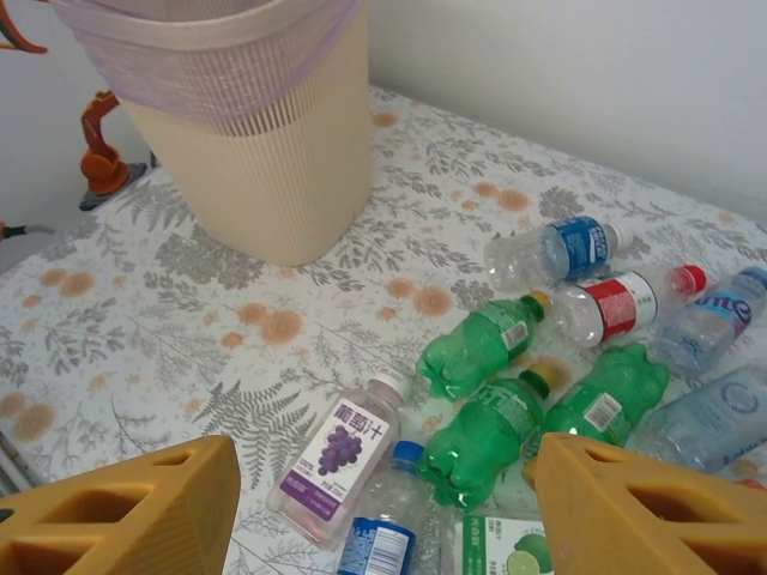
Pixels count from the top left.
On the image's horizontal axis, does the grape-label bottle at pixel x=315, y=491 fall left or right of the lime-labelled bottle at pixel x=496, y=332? Left.
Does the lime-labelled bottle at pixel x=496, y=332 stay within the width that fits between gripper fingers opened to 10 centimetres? Yes.
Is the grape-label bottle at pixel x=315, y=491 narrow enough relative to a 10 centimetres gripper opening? Yes.
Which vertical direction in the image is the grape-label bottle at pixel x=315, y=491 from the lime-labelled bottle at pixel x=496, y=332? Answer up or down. Down.
